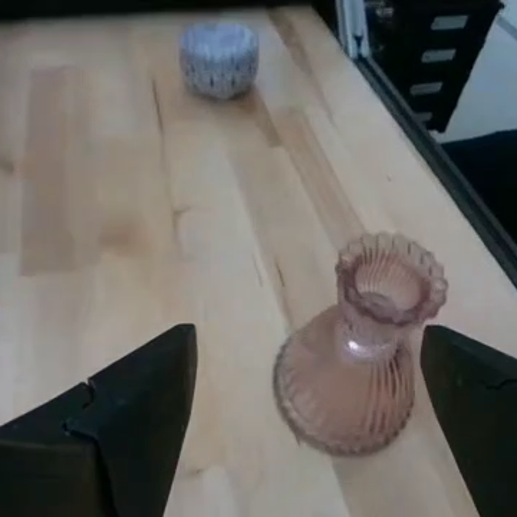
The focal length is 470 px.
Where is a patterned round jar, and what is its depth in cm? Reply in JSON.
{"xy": [219, 45], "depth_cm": 36.1}
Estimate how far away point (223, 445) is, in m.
0.227
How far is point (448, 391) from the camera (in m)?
0.093
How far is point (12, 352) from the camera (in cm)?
24.6
